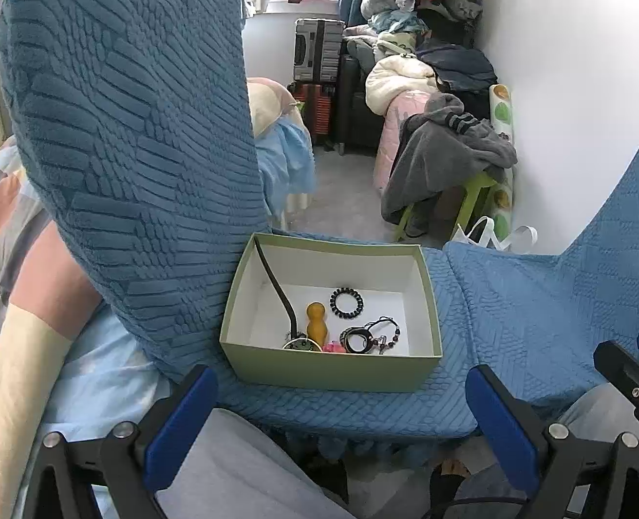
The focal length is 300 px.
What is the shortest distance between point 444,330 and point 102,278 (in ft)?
1.481

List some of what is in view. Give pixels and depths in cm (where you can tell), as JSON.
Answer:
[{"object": "beaded bracelet", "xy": [389, 336]}, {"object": "black spiral hair tie", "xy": [347, 302]}, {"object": "green stool", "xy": [476, 194], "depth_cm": 87.5}, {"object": "thin black band", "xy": [274, 282]}, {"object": "blue textured chair seat", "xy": [486, 316], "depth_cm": 45.9}, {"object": "pale green box", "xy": [330, 372], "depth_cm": 31.9}]

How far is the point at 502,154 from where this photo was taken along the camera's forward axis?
2.508 ft

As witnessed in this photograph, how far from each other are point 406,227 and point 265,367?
973mm

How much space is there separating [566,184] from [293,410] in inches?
37.88

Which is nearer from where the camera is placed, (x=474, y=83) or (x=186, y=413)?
(x=186, y=413)

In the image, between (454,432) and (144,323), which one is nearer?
(144,323)

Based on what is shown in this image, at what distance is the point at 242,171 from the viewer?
408 mm

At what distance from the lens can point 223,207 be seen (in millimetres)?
357

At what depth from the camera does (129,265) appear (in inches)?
7.44

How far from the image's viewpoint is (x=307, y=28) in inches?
50.48

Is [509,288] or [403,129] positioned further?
[403,129]

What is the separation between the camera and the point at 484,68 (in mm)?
1034

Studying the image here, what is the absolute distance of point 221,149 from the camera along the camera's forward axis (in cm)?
34.6

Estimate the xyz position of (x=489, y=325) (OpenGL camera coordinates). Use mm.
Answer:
(289, -110, -444)

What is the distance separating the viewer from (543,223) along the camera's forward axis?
79.2cm

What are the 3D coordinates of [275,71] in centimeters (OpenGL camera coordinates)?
(-35.5, 142.9, -194.1)

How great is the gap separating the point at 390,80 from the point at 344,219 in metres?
0.705
